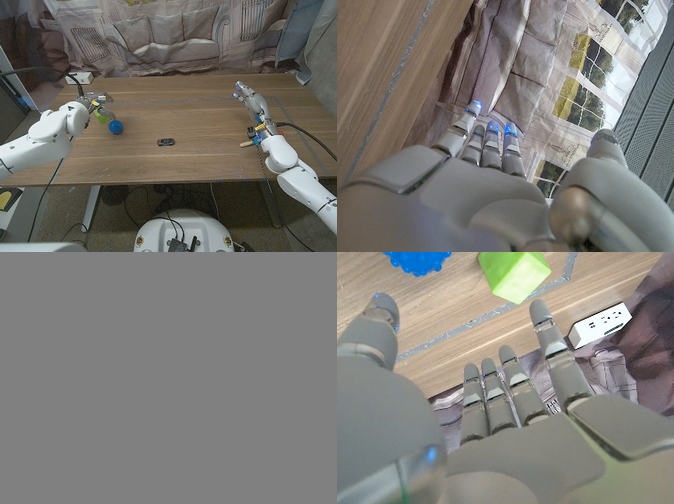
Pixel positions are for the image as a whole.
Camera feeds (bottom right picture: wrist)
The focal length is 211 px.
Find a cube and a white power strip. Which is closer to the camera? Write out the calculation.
Cube: at (515, 261), depth ≈ 21.5 cm
White power strip: at (599, 322), depth ≈ 53.8 cm
Depths: 21.5 < 53.8
Closer: cube
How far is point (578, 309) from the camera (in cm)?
48.9
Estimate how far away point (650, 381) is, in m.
0.556
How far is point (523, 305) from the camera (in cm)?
38.8
